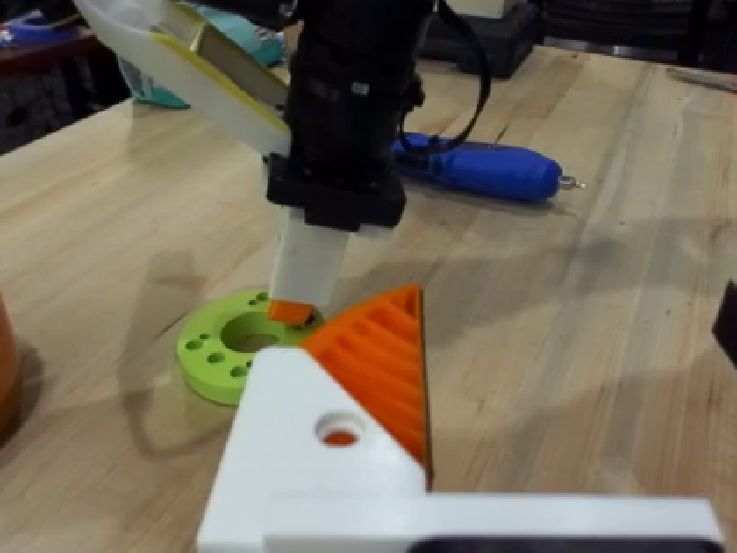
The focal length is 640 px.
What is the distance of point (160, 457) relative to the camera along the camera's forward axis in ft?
1.166

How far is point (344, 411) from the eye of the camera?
0.138m

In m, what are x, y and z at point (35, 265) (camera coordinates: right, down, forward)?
(-0.249, -0.008, 0.505)

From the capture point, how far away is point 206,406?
15.11 inches

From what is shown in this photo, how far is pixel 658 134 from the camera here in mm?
688

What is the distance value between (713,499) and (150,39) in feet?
1.142

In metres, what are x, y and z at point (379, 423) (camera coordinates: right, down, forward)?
(0.003, 0.031, 0.136)

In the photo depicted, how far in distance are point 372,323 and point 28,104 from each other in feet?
9.729

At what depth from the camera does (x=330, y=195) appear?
12.13 inches

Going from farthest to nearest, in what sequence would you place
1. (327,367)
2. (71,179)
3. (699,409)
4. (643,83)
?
(643,83) → (71,179) → (699,409) → (327,367)

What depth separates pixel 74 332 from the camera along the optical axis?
0.440 meters

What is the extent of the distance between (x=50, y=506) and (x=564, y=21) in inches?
80.61

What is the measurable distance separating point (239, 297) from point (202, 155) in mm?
276

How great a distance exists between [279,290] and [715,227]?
0.392m

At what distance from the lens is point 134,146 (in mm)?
677

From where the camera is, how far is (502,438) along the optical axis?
0.357 m

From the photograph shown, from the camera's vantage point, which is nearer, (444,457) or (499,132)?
(444,457)

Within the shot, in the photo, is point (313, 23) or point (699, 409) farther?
point (699, 409)

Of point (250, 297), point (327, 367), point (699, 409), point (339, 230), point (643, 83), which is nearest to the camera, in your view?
point (327, 367)

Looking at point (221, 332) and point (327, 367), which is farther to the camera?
point (221, 332)

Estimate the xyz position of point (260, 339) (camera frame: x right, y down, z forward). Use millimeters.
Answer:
(-70, 41, 427)

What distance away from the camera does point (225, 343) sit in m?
0.413

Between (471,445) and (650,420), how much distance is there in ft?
0.354
